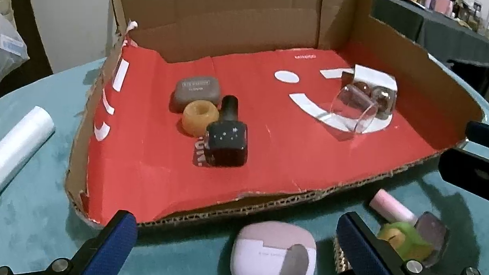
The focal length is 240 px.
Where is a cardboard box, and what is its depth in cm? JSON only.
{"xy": [237, 10], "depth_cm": 30.1}
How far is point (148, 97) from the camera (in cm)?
24.7
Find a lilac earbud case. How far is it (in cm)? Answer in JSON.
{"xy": [273, 257], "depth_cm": 12.3}
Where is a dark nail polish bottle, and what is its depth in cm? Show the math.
Pixel: (226, 139)
Endpoints: (206, 131), (247, 131)
Size in the image = 247 - 206 = 41 px
Actual size ≈ 3.3 cm
Depth = focal length × actual size / size in the image = 240 × 3.3 / 41 = 19.3 cm
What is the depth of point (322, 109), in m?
0.250
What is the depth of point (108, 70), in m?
0.203
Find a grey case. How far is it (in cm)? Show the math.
Pixel: (197, 91)
Endpoints: (171, 96), (220, 88)
Size in the image = √((220 - 171)² + (96 - 88)²) = 50 px
Actual size ≈ 5.1 cm
Depth = focal length × actual size / size in the image = 240 × 5.1 / 50 = 24.5 cm
